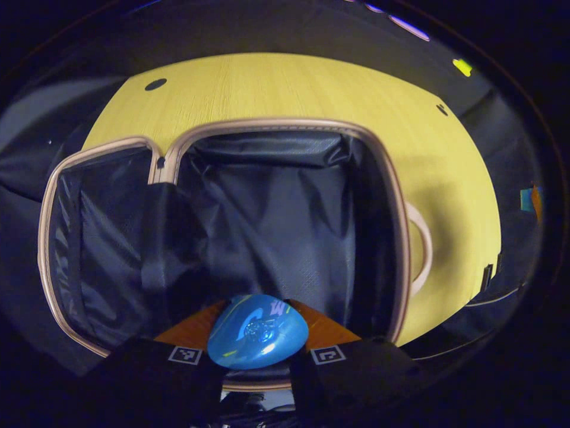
how far is point (308, 98) from point (303, 220) in real life
Answer in centimetres. Reply in plain English. Estimated: 24.7 centimeters.
how far is point (160, 112) from point (420, 205) in real life
Answer in centimetres. Reply in plain English. Estimated: 49.1 centimeters.
how far is point (238, 233) from point (298, 100) in real life
Answer in centimetres. Reply in plain English. Estimated: 26.7 centimeters.
Camera-to-point (420, 205) range, in centimetres? Reply in plain English. Depth: 25.8 centimeters.
Judging by depth only, is point (238, 233) nearer to the viewer than point (160, 112)? yes
What distance separates point (298, 100) from the camera, in centimetres? Reply in plain English. Roughly 27.4 centimeters from the viewpoint.
Which has the larger depth value, point (308, 98) or point (369, 255)? Reply in plain English. Point (308, 98) lies farther out.
